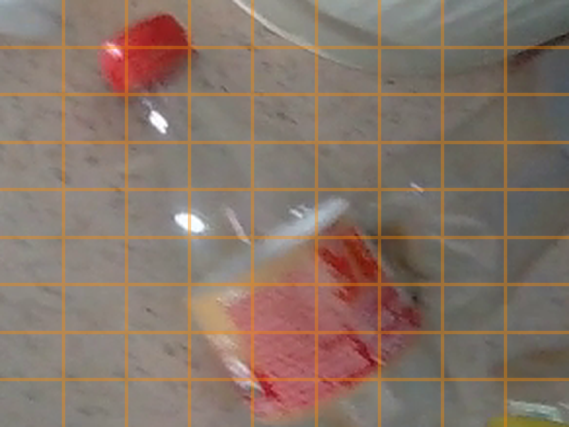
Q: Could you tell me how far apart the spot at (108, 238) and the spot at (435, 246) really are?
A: Estimated: 10.9 cm.
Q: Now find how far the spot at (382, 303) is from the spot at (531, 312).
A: Roughly 11.5 cm.
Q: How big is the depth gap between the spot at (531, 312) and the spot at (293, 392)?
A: About 9.8 cm further away.
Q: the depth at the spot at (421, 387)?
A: Looks like 24.4 cm.
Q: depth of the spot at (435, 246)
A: Estimated at 25.0 cm.
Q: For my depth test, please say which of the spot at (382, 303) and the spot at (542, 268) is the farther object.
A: Probably the spot at (542, 268).
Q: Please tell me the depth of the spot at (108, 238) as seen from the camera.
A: Estimated at 26.3 cm.
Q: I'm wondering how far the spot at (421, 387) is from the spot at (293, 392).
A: Around 4.4 cm.
